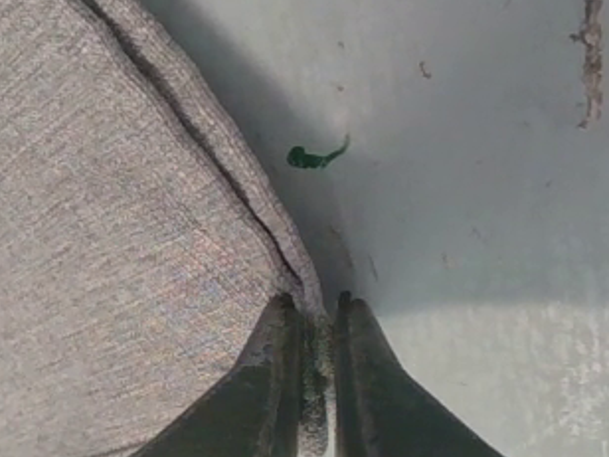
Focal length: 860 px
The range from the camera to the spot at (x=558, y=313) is 0.141 metres.
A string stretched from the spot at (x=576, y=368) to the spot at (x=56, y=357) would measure 0.119 metres.
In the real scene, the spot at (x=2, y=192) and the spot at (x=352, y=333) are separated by 0.086 metres, point to point.
